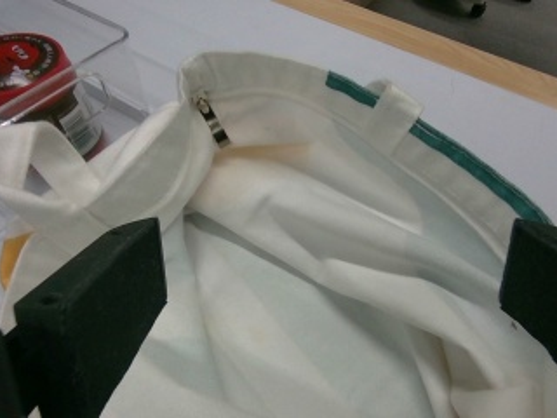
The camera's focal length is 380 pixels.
**Question:** Tell me how far into the scene the point at (477, 80) sits, measured from the camera.
**Answer:** roughly 37.2 cm

**Question:** How far is the point at (477, 80) to the point at (307, 30)?
**Answer:** roughly 18.8 cm

**Question:** Let me know the depth of the point at (442, 211).
**Answer:** roughly 21.4 cm

**Question:** Between the point at (279, 211) and the point at (554, 35), which is nearer the lens?
**Answer:** the point at (279, 211)

**Question:** Which one's nearer, the point at (307, 30) or the point at (190, 295)?
**Answer:** the point at (190, 295)

